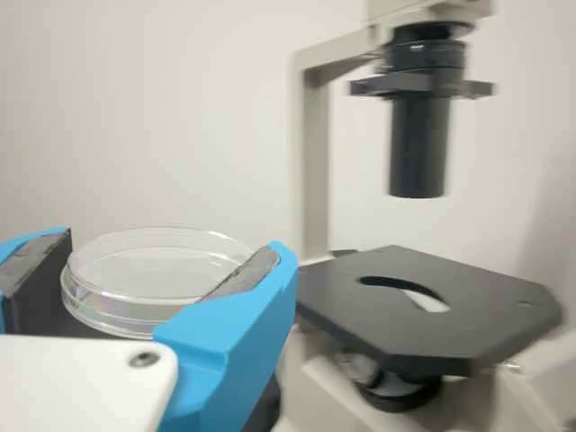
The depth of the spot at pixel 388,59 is 28 cm.
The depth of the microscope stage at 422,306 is 29 cm.
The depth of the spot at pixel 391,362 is 23 cm.
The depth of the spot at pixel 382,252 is 41 cm.
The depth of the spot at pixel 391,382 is 30 cm.
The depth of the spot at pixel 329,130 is 41 cm.
